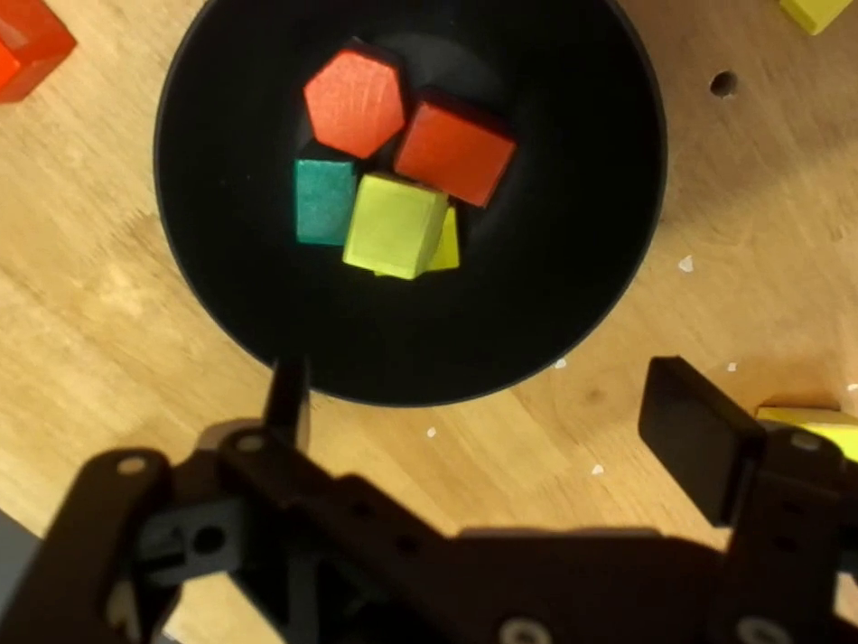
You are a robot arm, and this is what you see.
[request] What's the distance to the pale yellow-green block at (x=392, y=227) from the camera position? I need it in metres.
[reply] 0.25 metres.
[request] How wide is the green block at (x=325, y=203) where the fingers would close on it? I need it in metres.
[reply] 0.02 metres.
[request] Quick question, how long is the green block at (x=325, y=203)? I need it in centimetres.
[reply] 3 centimetres.
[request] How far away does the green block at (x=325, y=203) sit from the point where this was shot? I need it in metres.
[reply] 0.26 metres.
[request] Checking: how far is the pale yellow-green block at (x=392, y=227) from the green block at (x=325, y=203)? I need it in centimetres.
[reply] 3 centimetres.
